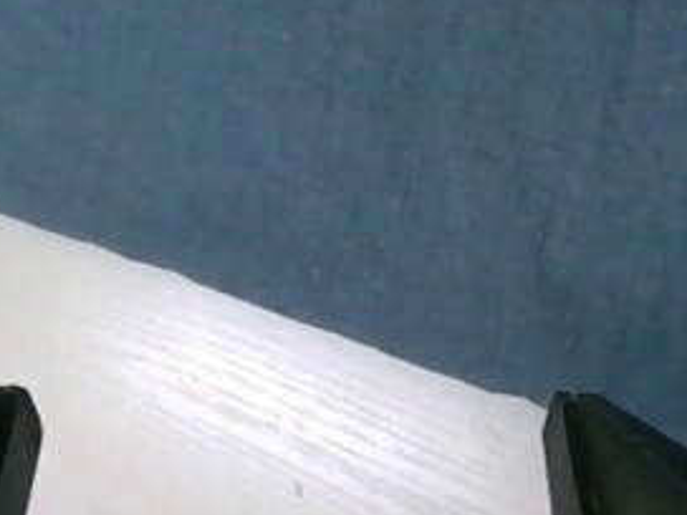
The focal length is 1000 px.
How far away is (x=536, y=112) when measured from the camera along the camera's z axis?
0.281 meters

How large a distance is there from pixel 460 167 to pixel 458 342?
0.052 meters

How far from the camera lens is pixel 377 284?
0.306 meters

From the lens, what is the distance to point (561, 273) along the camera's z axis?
0.935 feet

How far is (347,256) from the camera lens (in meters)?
0.308

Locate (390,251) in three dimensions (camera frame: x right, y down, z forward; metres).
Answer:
(0.014, -0.002, 0.303)

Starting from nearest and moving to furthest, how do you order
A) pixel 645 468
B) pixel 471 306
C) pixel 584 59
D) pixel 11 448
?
pixel 645 468 < pixel 11 448 < pixel 584 59 < pixel 471 306

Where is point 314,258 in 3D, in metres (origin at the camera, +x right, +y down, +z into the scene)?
(-0.009, 0.001, 0.313)

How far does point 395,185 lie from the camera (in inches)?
11.77

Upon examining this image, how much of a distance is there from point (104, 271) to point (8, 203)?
1.72 inches

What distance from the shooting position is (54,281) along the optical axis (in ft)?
1.173

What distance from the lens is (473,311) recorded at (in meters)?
0.296

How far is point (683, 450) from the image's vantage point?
11.6cm

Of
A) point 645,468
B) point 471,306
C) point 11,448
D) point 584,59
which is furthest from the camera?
point 471,306

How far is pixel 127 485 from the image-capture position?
360 millimetres

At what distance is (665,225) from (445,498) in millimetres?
109

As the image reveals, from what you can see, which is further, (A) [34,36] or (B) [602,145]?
(A) [34,36]

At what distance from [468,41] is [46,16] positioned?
14.6cm

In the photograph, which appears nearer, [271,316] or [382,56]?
[382,56]

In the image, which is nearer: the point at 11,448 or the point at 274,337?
the point at 11,448

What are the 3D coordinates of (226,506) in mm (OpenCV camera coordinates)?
(-41, 87, 345)

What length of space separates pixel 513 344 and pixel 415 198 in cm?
5.2

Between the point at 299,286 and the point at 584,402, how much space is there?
0.604 feet
